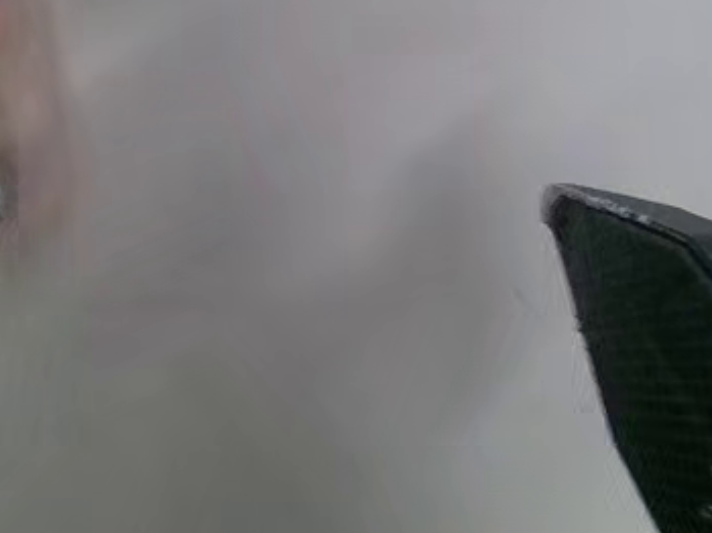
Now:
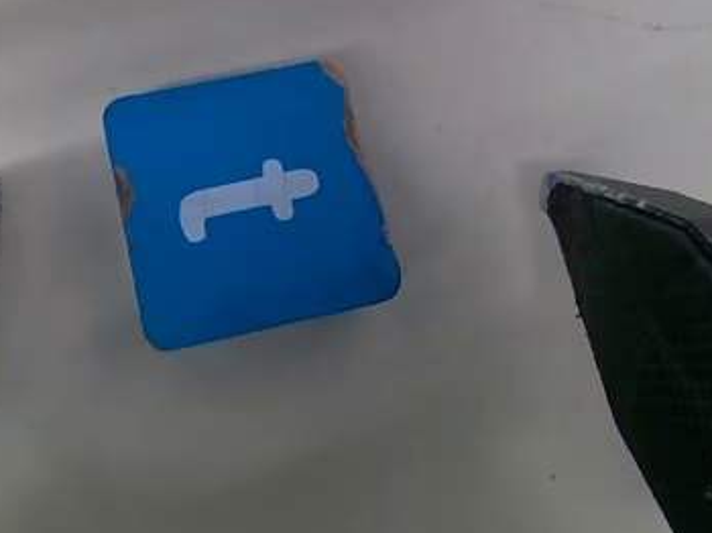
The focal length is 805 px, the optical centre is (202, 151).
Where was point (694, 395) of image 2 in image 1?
on the gripper
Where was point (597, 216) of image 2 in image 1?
on the gripper
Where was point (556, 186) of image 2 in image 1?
on the gripper
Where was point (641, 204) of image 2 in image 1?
on the gripper
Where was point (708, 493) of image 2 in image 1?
on the gripper
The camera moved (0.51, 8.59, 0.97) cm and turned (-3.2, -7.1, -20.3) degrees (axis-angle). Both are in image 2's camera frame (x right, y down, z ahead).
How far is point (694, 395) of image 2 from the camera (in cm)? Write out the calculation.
Same point in image 1: it moves with the camera, so can't triangulate
Depth ≈ 7.2 cm
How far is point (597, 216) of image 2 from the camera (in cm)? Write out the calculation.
Same point in image 1: it moves with the camera, so can't triangulate
Depth ≈ 8.7 cm
